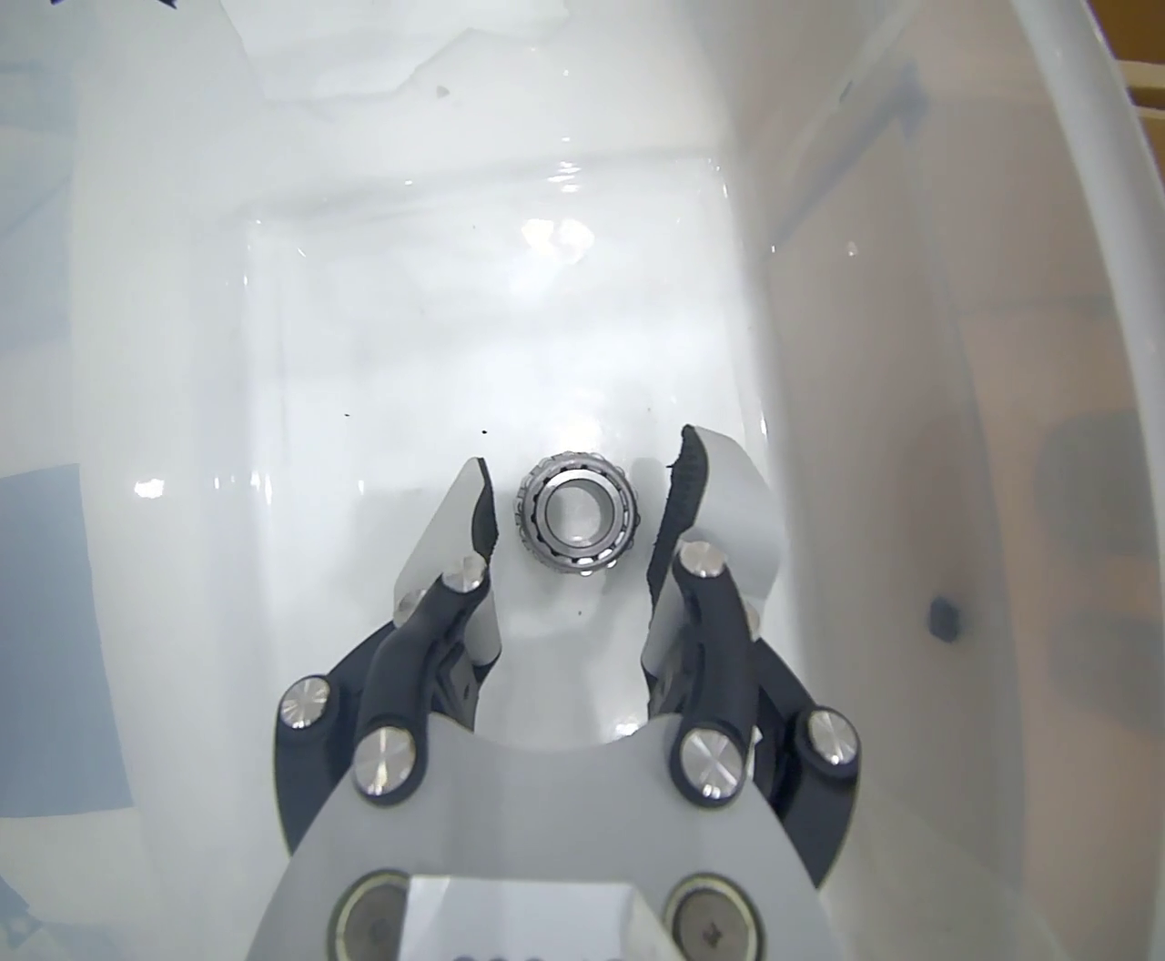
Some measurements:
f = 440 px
Q: More than 2 cm wide: is that true of the silver roller bearing at (x=576, y=511)? True or false?
A: true
